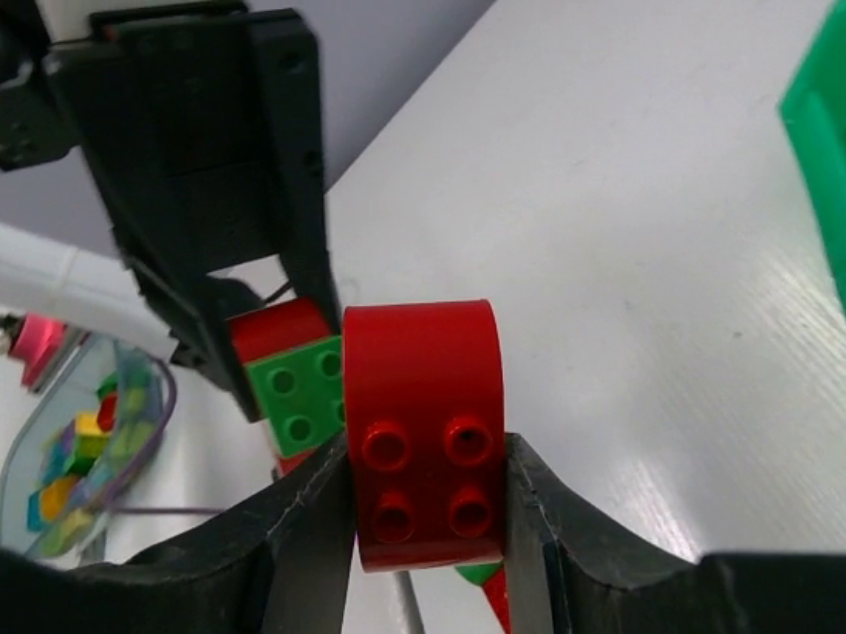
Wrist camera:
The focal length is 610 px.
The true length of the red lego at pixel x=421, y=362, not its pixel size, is 59 millimeters.
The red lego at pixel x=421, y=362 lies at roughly 126 millimeters from the camera.
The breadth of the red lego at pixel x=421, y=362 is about 32 millimeters.
